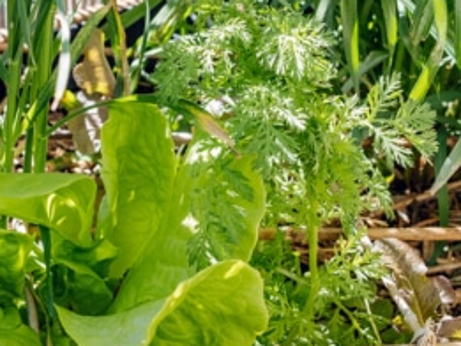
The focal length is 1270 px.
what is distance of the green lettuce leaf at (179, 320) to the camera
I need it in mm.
769
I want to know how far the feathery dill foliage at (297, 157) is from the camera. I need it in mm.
752
